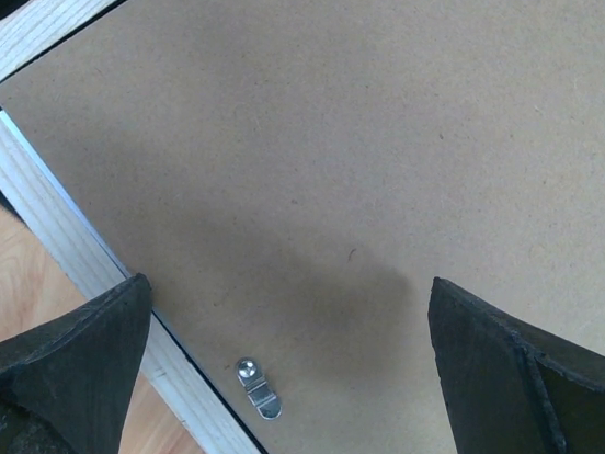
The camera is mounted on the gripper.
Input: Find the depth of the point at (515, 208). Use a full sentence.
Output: The point at (515, 208) appears at a camera distance of 154 millimeters.
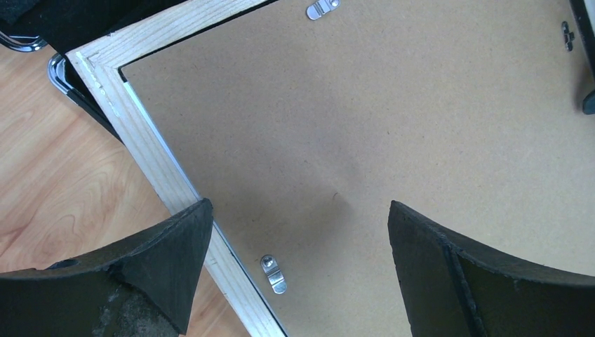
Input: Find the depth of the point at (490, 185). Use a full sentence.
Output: The point at (490, 185) appears at a camera distance of 227 millimeters.
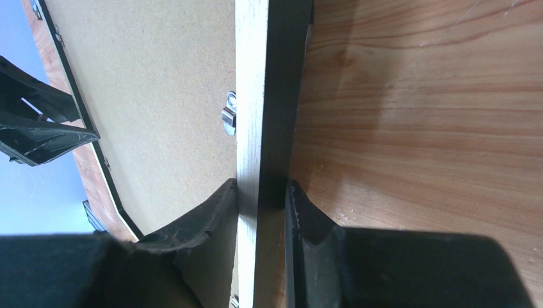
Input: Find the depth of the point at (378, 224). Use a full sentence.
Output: The point at (378, 224) appears at a camera distance of 145 millimeters.
